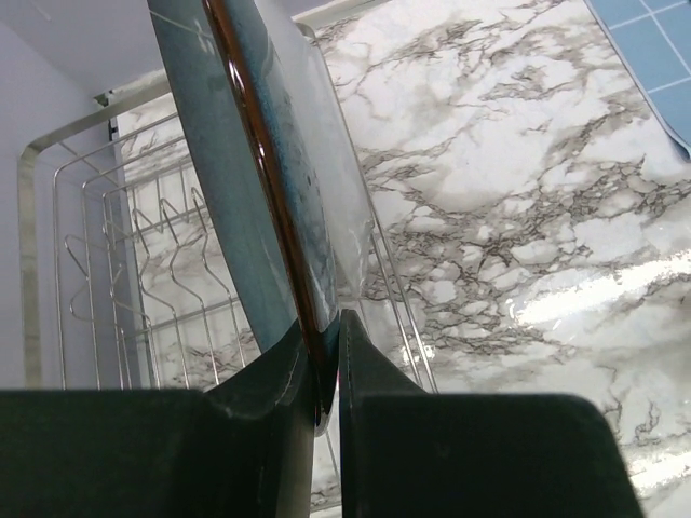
### depth of the surface at (668,30)
Roughly 42.2 centimeters.

### Quick one: depth of the surface at (638,208)?
Roughly 38.1 centimeters.

### Estimate how far from the lens the surface at (576,77) is.
Roughly 42.6 centimeters.

### In this picture, how far from the camera is the surface at (502,119)?
Roughly 42.7 centimeters.

### Could you estimate how far the surface at (420,70) is from the camera?
Roughly 45.8 centimeters.

